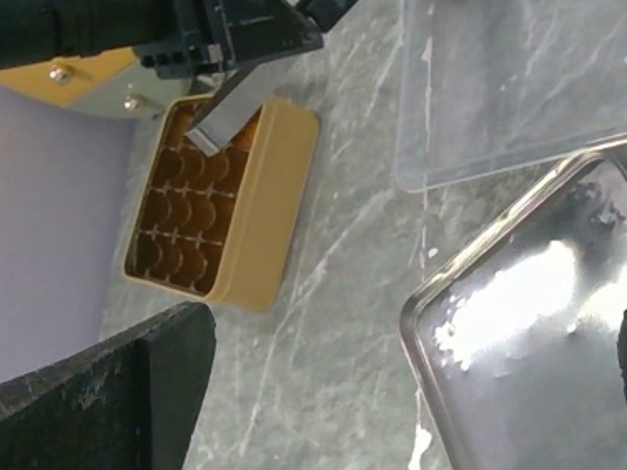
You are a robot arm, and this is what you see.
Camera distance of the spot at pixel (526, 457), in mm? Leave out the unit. 392
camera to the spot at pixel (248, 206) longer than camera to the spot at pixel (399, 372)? Yes
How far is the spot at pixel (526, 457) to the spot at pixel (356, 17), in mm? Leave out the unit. 409
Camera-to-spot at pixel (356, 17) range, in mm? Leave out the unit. 637
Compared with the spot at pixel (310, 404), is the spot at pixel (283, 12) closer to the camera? Yes
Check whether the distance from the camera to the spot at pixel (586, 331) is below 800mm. Yes
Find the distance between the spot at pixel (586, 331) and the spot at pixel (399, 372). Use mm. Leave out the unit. 146
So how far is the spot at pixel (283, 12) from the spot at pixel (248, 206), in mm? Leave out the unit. 200
